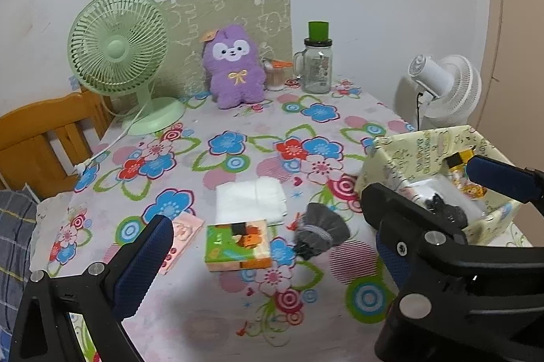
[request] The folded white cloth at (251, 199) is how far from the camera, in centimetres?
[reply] 30.7 centimetres
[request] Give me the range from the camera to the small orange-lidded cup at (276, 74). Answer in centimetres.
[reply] 62.6 centimetres
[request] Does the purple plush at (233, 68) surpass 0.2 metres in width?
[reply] no
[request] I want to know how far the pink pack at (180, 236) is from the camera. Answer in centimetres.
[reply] 27.5 centimetres
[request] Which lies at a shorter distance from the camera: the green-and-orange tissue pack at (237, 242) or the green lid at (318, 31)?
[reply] the green-and-orange tissue pack
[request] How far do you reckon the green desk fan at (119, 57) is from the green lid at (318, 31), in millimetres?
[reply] 444 millimetres
